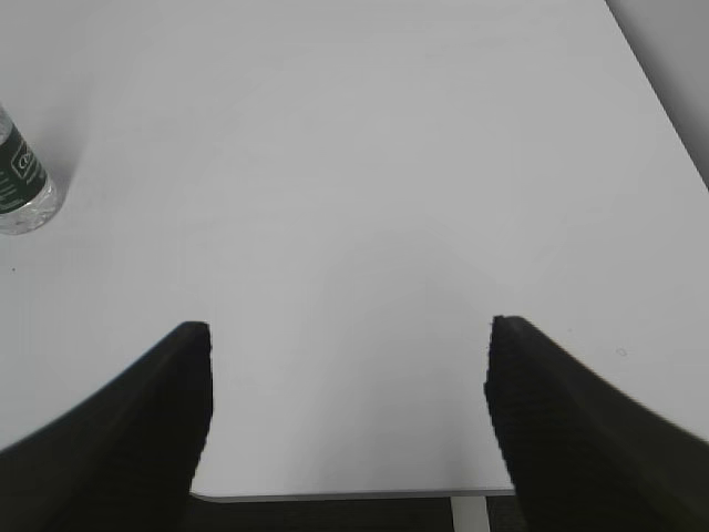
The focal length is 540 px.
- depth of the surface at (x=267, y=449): 331 millimetres
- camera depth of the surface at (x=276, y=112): 510 millimetres
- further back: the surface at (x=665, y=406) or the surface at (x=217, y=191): the surface at (x=217, y=191)
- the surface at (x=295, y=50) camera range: 565 millimetres
